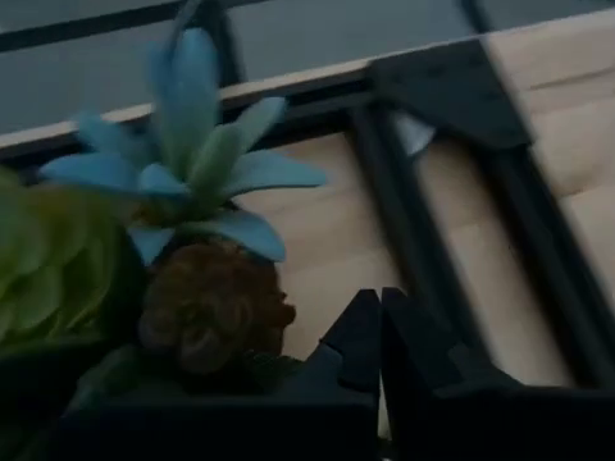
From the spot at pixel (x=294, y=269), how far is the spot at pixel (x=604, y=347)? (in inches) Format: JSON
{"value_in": 5.0}
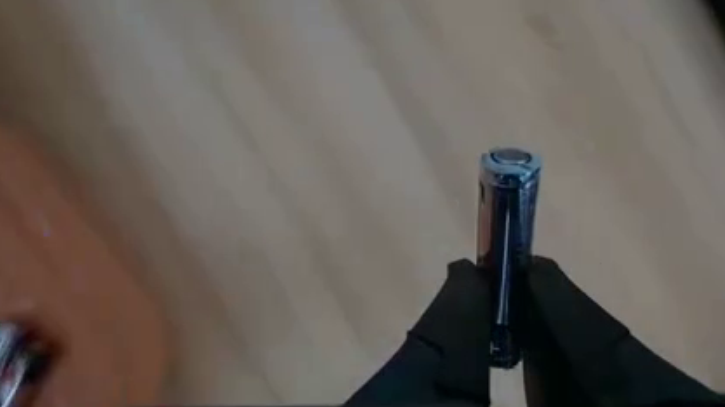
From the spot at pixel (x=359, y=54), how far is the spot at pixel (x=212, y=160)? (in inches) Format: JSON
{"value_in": 2.6}
